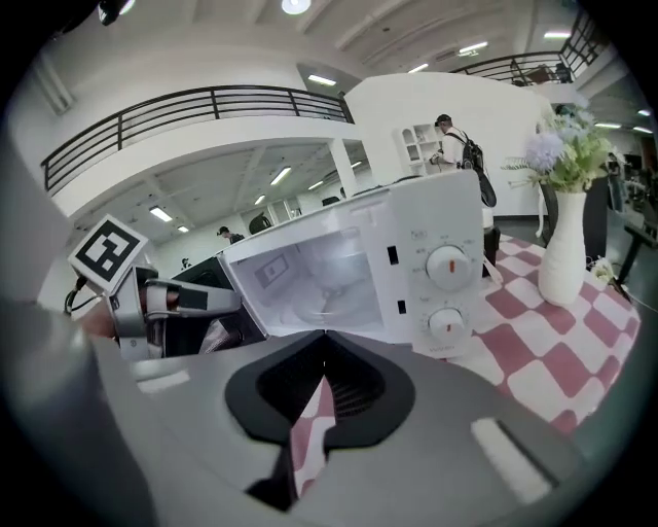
**distance camera the control knobs at [449, 269]
Report lengths in millimeters. Reply in plain English.**
Roughly 109 mm.

**Find the distance between the spot at [264, 266] and the spot at [442, 257]. Report lengths in millimeters. Reply in plain English.**
roughly 395 mm

**Give me the range from the camera to the spot at [257, 279]. Report lengths in millimeters. Reply in plain English.**
Around 369 mm.

**In this picture, how far from the camera is the spot at [264, 266]? Report lengths in millimeters. Reply in plain English.**
Depth: 401 mm.

**How far does the camera sit from the spot at [337, 316]? Report lengths in millimeters. Reply in plain English.**
The spot at [337, 316] sits about 309 mm away.

**Along the viewing direction, how far away is the spot at [459, 334]? Report lengths in millimeters. Reply in plain English.**
131 mm, roughly.

